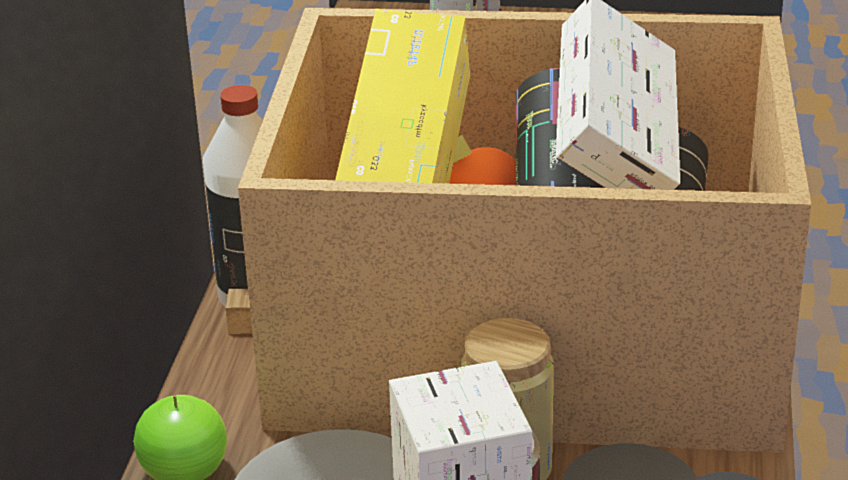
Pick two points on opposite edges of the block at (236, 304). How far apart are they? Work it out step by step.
True size: about 3.7 cm
Edge pixels: (235, 289), (240, 333)
Size in the image = sqrt((240 - 235)^2 + (333 - 289)^2) = 44 px
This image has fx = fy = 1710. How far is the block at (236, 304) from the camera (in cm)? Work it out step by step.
Distance from the camera = focal length * true size / size in the image = 1710 * 3.7 / 44 = 143.8 cm
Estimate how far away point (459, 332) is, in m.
1.26
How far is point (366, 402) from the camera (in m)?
1.30
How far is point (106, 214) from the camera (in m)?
1.81
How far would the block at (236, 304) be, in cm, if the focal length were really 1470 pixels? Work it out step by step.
Distance from the camera = focal length * true size / size in the image = 1470 * 3.7 / 44 = 123.6 cm
